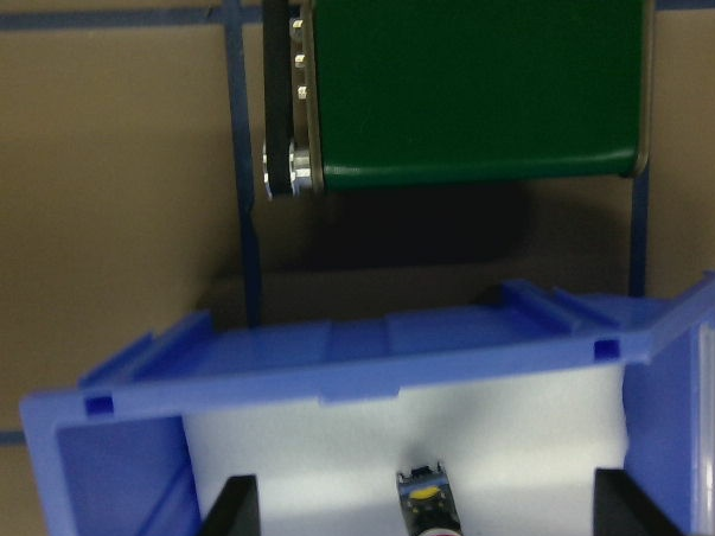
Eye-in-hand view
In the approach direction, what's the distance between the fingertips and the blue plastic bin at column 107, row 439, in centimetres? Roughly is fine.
8

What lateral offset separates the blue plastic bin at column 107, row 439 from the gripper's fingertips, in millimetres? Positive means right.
-132

